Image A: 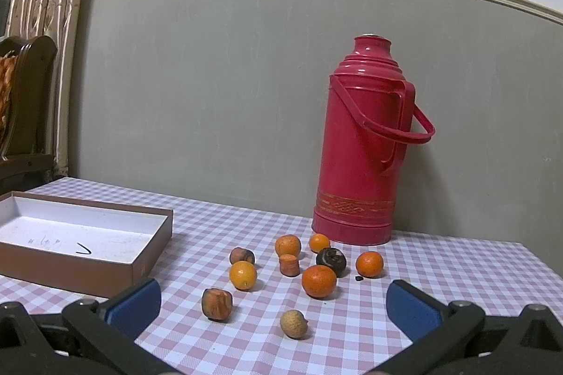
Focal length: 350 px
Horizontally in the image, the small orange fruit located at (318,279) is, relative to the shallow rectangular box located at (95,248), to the right.
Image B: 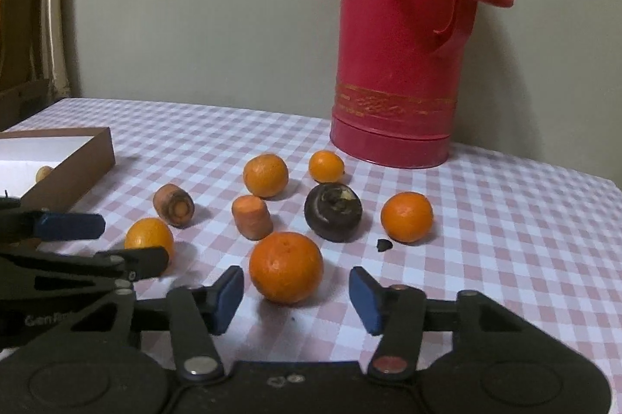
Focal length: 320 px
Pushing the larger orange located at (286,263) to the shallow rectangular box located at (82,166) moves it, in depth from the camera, farther
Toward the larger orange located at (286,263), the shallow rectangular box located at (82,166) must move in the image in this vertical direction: down.
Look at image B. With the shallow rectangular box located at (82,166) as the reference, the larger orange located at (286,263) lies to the right in the picture.
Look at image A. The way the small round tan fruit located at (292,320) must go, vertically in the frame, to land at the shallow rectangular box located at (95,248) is up.
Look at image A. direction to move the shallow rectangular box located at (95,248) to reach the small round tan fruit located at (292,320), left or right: right
